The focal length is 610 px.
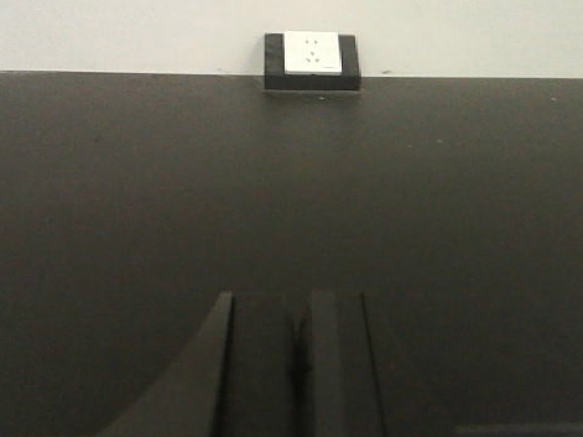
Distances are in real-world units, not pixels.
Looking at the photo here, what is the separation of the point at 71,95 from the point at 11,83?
111 millimetres

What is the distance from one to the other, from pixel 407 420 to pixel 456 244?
437 millimetres

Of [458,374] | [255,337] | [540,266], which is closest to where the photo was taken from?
[255,337]

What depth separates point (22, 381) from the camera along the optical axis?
0.354 m

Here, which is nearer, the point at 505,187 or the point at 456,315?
the point at 456,315

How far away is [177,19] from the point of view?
92.4 centimetres

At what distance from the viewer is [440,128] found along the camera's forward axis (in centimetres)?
76.2

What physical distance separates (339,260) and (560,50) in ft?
2.353

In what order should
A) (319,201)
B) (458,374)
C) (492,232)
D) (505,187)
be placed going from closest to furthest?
(458,374), (492,232), (319,201), (505,187)

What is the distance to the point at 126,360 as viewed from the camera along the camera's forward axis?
1.215 feet

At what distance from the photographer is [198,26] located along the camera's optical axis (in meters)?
0.932

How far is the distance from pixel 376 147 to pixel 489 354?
356 millimetres

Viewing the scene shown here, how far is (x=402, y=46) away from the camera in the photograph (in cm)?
96.6

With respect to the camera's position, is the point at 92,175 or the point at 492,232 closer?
the point at 492,232

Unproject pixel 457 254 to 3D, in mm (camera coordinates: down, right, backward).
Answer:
(28, 131, -487)

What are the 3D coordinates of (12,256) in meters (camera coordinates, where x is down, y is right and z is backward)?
(0.029, -0.211, -0.470)

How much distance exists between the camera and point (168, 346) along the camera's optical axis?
15.04 inches

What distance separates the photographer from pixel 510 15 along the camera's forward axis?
952 mm

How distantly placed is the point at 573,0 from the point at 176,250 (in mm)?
799

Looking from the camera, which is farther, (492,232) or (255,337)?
(492,232)

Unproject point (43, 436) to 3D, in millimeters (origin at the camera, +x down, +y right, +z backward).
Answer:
(111, -126, -322)

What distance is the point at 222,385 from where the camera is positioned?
3.53 inches

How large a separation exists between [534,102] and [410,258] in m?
0.510
